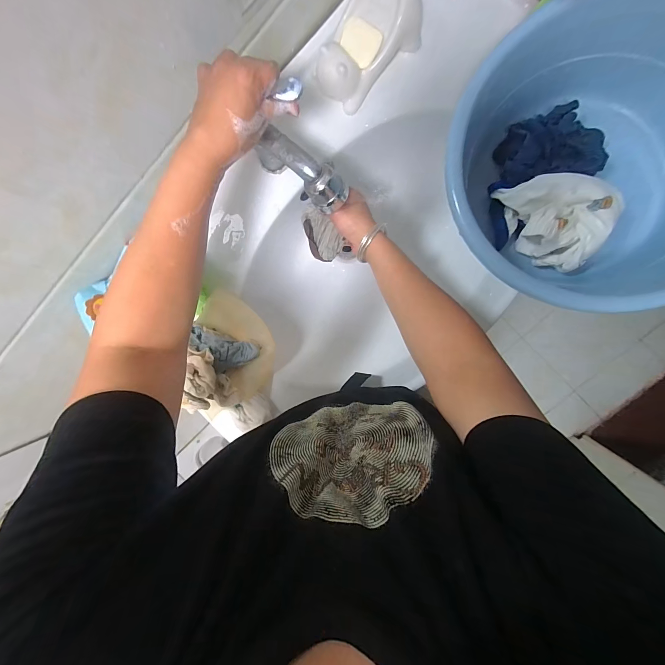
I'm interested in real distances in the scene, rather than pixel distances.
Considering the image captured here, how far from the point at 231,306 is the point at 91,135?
0.854 feet

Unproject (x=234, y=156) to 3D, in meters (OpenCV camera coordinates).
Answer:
(-0.098, -0.176, 0.305)

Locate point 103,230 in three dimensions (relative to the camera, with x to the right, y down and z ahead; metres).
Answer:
(-0.335, -0.149, 0.446)

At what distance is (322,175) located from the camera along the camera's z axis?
388mm

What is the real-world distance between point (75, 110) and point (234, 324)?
31.2cm

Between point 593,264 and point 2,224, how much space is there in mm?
753

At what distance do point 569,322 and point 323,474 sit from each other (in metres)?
1.38

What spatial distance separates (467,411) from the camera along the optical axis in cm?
27.3

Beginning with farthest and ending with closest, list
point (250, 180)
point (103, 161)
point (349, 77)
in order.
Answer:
point (250, 180), point (349, 77), point (103, 161)

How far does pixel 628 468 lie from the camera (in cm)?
98.1

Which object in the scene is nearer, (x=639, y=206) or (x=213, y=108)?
(x=213, y=108)

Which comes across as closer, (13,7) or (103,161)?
(13,7)

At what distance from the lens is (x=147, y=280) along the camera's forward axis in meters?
0.28

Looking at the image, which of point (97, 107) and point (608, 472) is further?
point (608, 472)

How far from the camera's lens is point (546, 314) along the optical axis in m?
1.28

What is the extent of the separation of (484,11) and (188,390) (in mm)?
716

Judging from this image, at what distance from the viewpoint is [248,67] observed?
0.28 metres

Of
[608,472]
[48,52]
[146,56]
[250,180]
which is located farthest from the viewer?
[608,472]

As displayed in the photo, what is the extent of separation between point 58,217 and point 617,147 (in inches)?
31.39

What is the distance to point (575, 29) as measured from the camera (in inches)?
13.73

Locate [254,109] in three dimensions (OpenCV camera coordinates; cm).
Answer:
(-7.6, -21.6, 29.5)

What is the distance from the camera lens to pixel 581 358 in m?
1.25

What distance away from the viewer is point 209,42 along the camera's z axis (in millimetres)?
347
